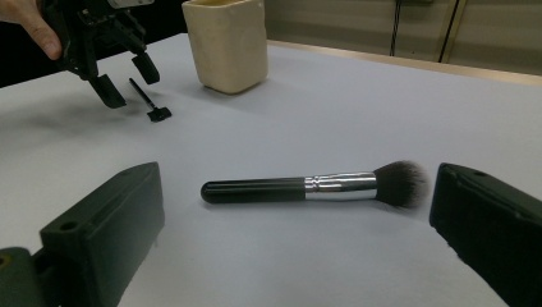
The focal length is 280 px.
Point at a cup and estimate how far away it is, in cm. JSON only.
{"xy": [224, 22], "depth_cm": 31.0}
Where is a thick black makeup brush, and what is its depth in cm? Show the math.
Location: (394, 184)
Opposite edges: (203, 184), (426, 184)
Size in pixels = 426 − 203 = 223 px
Real size ≈ 15.8 cm
Distance from the camera = focal length × real size ÷ size in pixels = 280 × 15.8 ÷ 223 = 19.8 cm
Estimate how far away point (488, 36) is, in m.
1.17
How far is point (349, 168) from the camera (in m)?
0.24
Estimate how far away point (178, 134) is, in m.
0.30
